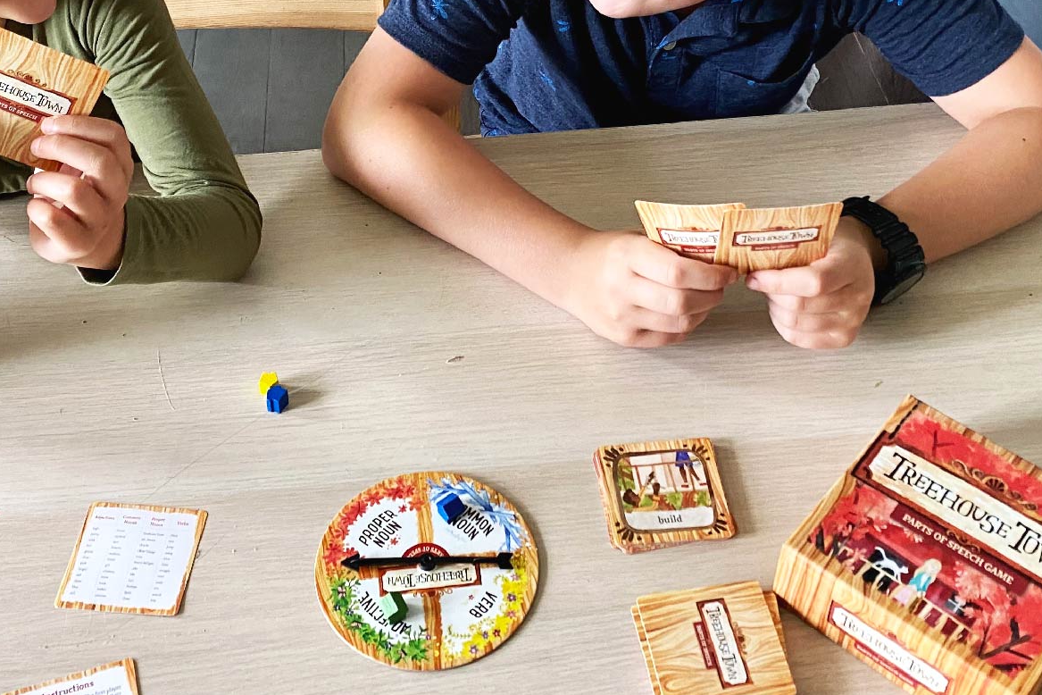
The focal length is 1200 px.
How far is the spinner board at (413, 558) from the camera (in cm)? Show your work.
Endpoints: (315, 571), (539, 571)
Real size: about 14.8 cm
Apparent size = 539 - 315 = 224 px
Distance from the camera = focal length * real size / apparent size = 1200 * 14.8 / 224 = 79.3 cm
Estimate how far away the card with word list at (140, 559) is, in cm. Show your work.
Endpoints: (56, 604), (206, 514)
Real size: about 11.7 cm
Apparent size = sqrt((206 - 56)^2 + (604 - 514)^2) = 175 px
Distance from the camera = focal length * real size / apparent size = 1200 * 11.7 / 175 = 80.2 cm
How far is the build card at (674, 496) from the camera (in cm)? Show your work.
Endpoints: (603, 502), (722, 483)
Real size: about 8.4 cm
Apparent size = sqrt((722 - 603)^2 + (502 - 483)^2) = 121 px
Distance from the camera = focal length * real size / apparent size = 1200 * 8.4 / 121 = 83.3 cm
